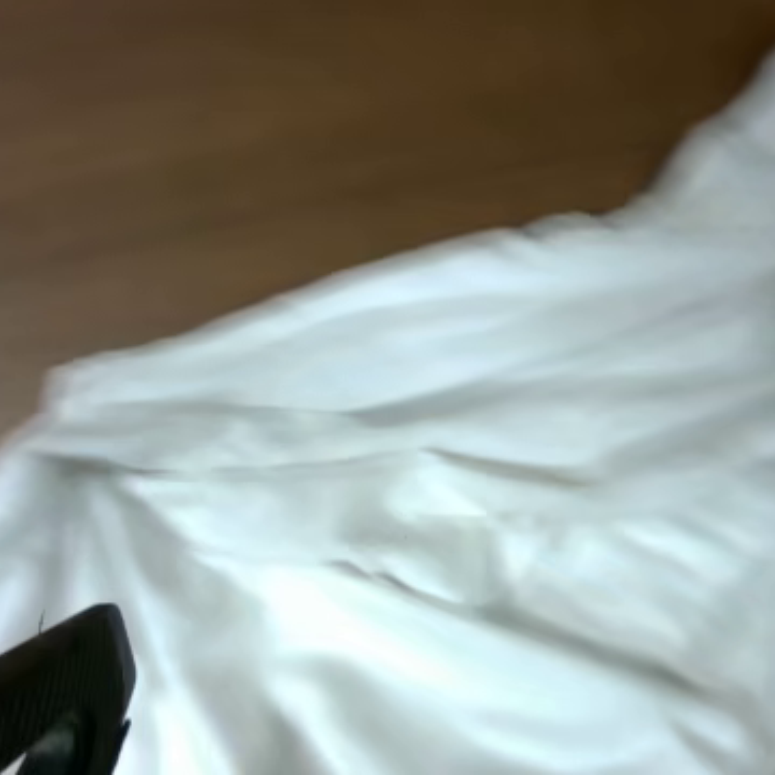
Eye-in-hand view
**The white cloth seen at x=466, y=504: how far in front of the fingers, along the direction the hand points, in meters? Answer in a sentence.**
The gripper's remaining advance to be level with the white cloth seen at x=466, y=504 is 0.163 meters.

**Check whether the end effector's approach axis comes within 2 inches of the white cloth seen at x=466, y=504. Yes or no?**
no

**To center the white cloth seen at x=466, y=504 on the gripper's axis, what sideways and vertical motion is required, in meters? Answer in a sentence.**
In the gripper's own frame, pointing the fingers straight at the white cloth seen at x=466, y=504 calls for a shift of 0.007 meters to the left and 0.088 meters down.

